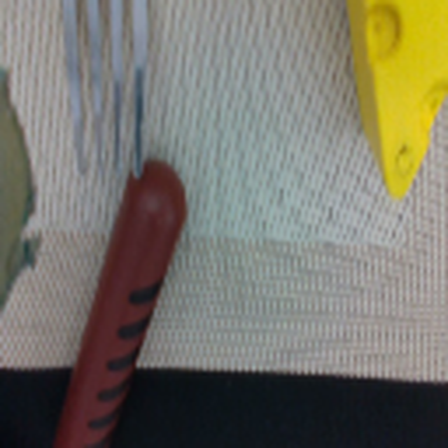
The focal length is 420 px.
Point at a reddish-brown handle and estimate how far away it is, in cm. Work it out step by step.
Position in the image: (152, 211)
Edges: (96, 301), (150, 317)
Size in pixels = sqrt((150 - 96)^2 + (317 - 301)^2) = 56 px
Physical size ≈ 1.8 cm
Depth = focal length * physical size / size in pixels = 420 * 1.8 / 56 = 13.5 cm
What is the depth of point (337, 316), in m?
0.159
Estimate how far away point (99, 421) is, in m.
0.157
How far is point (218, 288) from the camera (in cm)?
15.5
